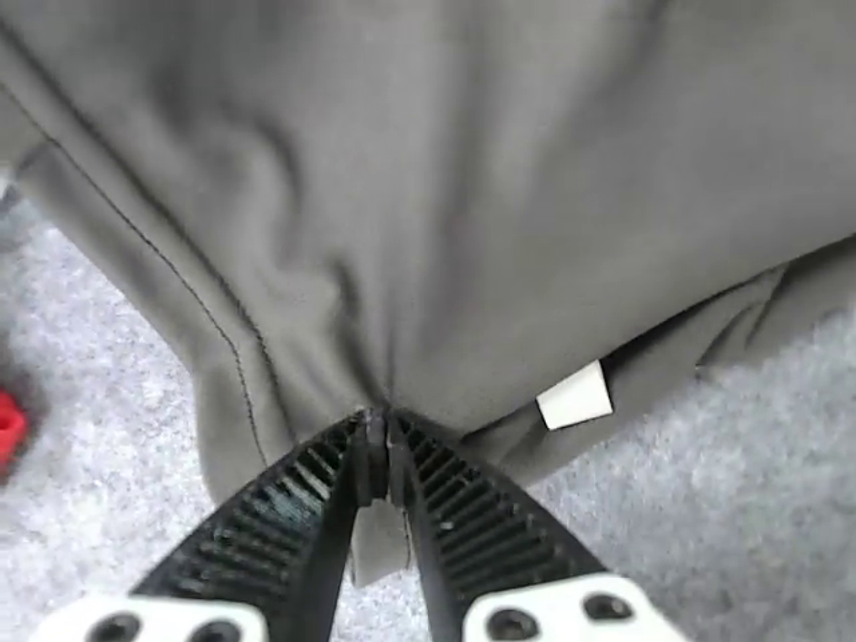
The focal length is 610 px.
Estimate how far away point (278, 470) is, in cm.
10.5
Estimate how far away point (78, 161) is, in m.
0.14
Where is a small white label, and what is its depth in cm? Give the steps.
Location: (575, 396)
Opposite edges: (538, 407), (606, 386)
Size in the image = sqrt((606 - 538)^2 + (407 - 386)^2) = 71 px
Actual size: about 1.5 cm
Depth = focal length * actual size / size in the image = 610 * 1.5 / 71 = 12.9 cm
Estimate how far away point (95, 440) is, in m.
0.16
